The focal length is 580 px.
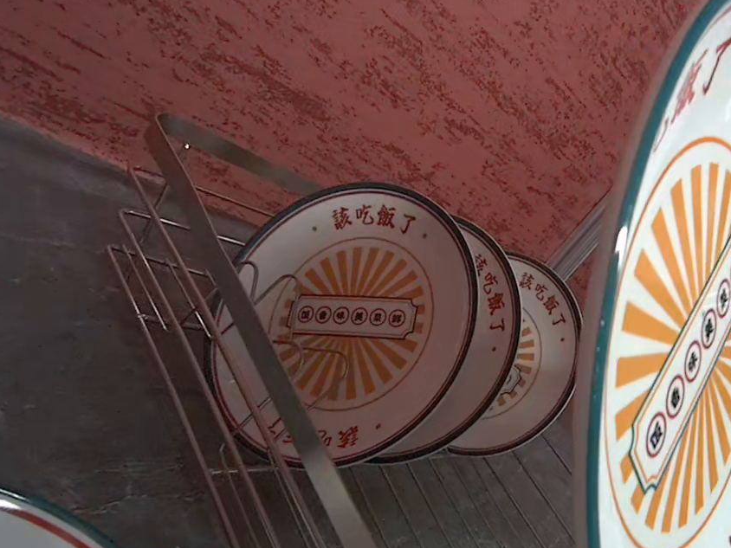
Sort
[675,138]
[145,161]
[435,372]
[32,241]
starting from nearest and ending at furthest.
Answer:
[675,138], [435,372], [32,241], [145,161]

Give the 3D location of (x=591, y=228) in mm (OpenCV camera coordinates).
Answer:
(373, -71, 917)

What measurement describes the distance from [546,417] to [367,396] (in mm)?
183

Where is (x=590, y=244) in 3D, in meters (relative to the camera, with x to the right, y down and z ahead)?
(0.373, -0.047, 0.920)

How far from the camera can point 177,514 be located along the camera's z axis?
330 millimetres

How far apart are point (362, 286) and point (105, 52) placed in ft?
0.988

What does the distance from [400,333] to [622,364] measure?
243 millimetres

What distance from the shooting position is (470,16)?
625 mm

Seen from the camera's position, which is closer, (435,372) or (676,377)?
(676,377)

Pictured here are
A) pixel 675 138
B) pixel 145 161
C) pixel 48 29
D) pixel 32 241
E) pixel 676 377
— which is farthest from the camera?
pixel 145 161

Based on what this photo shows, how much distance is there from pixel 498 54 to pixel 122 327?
0.469 meters

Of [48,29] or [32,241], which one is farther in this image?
[48,29]

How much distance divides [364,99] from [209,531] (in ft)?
1.436

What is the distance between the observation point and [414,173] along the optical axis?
731 mm

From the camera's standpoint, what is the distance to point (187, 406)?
1.298 ft

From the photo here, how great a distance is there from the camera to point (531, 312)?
1.677 feet

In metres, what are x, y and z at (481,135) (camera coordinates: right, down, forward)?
(0.149, -0.161, 0.729)

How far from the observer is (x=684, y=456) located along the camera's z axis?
16.0cm

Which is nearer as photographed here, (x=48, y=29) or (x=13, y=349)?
(x=13, y=349)

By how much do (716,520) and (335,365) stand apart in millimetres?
244

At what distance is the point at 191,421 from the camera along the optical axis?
388mm

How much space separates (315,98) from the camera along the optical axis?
2.053 feet

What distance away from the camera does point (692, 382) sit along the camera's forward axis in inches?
6.27
